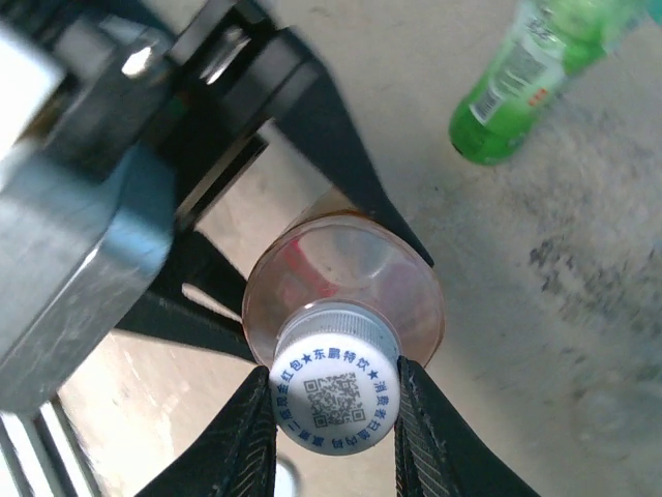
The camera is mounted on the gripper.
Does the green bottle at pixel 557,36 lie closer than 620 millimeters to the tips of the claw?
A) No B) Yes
B

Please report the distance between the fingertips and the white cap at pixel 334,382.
10 millimeters

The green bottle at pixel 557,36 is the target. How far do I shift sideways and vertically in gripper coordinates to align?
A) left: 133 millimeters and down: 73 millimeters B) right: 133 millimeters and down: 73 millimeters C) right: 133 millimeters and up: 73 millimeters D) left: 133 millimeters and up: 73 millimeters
C

